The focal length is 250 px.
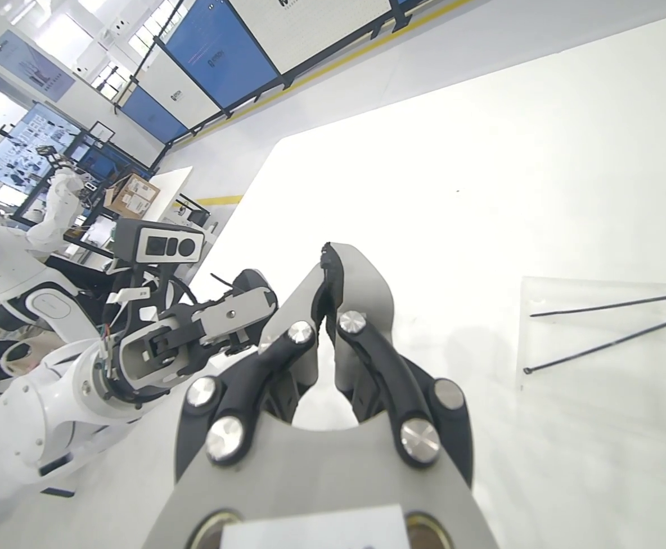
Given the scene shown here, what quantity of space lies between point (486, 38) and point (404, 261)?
1805 millimetres

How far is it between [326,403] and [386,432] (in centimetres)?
27.7

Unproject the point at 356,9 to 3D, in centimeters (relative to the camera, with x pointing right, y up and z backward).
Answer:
(17.5, 195.3, -172.5)

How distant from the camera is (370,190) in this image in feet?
1.352

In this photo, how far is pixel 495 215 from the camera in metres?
0.278

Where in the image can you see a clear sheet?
(575, 328)

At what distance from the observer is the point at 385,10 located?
1686 millimetres

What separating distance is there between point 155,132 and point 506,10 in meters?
4.602

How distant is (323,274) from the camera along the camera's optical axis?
11.6cm

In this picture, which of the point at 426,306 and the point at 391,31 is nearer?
the point at 426,306

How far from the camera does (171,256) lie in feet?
0.811

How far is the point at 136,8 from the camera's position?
11.019 ft

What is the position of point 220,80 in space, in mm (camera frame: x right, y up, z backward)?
(-1226, 2143, -2694)

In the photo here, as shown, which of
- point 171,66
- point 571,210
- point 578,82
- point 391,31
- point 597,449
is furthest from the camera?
point 171,66

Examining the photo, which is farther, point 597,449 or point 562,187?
point 562,187

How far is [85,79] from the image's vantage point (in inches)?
137.45

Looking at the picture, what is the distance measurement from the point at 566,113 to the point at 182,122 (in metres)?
4.617

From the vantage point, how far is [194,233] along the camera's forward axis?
25.8 cm
